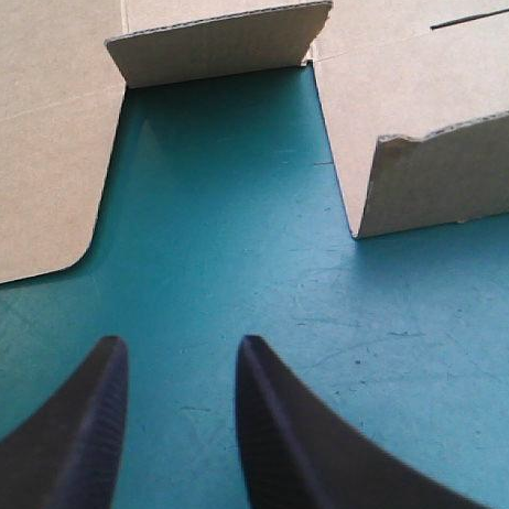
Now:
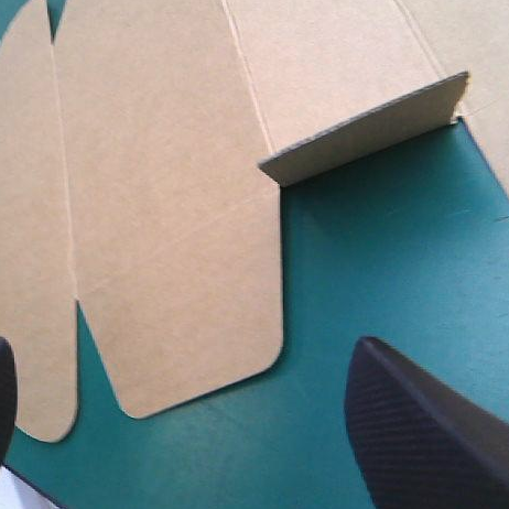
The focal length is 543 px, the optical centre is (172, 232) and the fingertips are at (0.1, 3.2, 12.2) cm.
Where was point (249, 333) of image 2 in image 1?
[58, 230]
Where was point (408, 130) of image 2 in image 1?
[262, 57]
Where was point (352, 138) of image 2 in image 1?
[209, 44]
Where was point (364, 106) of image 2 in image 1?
[227, 13]
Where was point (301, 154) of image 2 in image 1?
[153, 45]
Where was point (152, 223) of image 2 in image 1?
out of view
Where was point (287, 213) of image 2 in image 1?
[127, 117]
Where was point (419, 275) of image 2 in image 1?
[233, 202]
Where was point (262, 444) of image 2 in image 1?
[44, 341]
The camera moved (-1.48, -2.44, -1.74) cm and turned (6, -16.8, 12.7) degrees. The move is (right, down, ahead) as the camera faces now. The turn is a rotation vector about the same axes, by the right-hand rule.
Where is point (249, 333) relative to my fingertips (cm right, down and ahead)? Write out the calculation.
In image 1: (58, 230)
Lens distortion: small
Without the rotation = (58, 230) rotated by (-6, 16.8, -12.7) degrees = (226, 294)
Shift in y = 294 - 333 = -39 px
Pixels from centre = 294 - 232 = 62 px
Depth = (focal length · move down - pixels from centre · move ahead) / shift = (543 · (-2.44) - 62 · (-1.74)) / (-39) = (-1324.92 - (-107.88)) / (-39) = -1217.04 / (-39) = 31.2 cm
Right of the camera = (x - centre x) · depth / focal length = (249 - 172) · 31.2 / 543 = 4.4 cm
Down from the camera = (y - centre y) · depth / focal length = (333 - 232) · 31.2 / 543 = 5.8 cm
Offset = (right, down, depth) - fingertips = (4.4, 5.8, 31.2) - (0.1, 3.2, 12.2) = (4.3, 2.6, 19.0) cm
Would the fingertips close on that exact spot? no
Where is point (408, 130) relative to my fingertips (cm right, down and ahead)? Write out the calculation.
In image 1: (262, 57)
Lens distortion: small
Without the rotation = (262, 57) rotated by (-6, 16.8, -12.7) degrees = (393, 71)
Shift in y = 71 - 130 = -59 px
Pixels from centre = 71 - 232 = -161 px
Depth = (focal length · move down - pixels from centre · move ahead) / shift = (543 · (-2.44) - (-161) · (-1.74)) / (-59) = (-1324.92 - 280.14) / (-59) = -1605.06 / (-59) = 27.2 cm
Right of the camera = (x - centre x) · depth / focal length = (408 - 172) · 27.2 / 543 = 11.8 cm
Down from the camera = (y - centre y) · depth / focal length = (130 - 232) · 27.2 / 543 = -5.1 cm
Offset = (right, down, depth) - fingertips = (11.8, -5.1, 27.2) - (0.1, 3.2, 12.2) = (11.7, -8.3, 15.0) cm
Would the fingertips close on that exact spot? no
